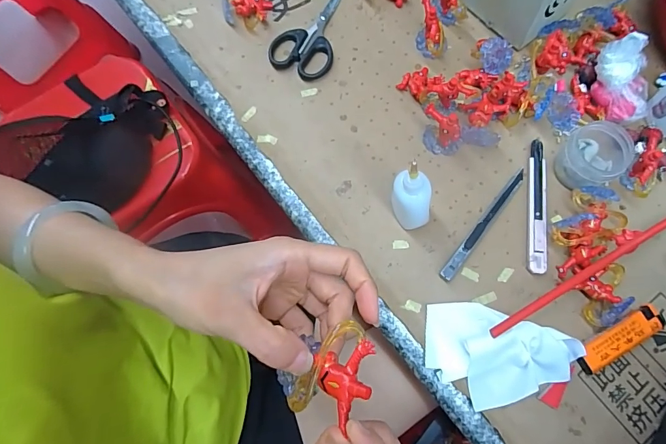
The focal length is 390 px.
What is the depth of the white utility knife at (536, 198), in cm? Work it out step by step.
Edges: (537, 138), (537, 274)
Actual size across the line of sight ≈ 12.7 cm
Apparent size = 274 − 138 = 136 px
Distance = focal length × actual size ÷ apparent size = 390 × 12.7 ÷ 136 = 36.4 cm
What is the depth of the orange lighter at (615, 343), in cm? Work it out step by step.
Edges: (579, 365), (659, 313)
Actual size across the line of sight ≈ 8.1 cm
Apparent size = √((659 − 579)² + (365 − 313)²) = 95 px
Distance = focal length × actual size ÷ apparent size = 390 × 8.1 ÷ 95 = 33.3 cm
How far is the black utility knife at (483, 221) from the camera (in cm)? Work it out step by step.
Edges: (524, 171), (443, 279)
Actual size across the line of sight ≈ 12.4 cm
Apparent size = √((524 − 443)² + (279 − 171)²) = 135 px
Distance = focal length × actual size ÷ apparent size = 390 × 12.4 ÷ 135 = 35.8 cm
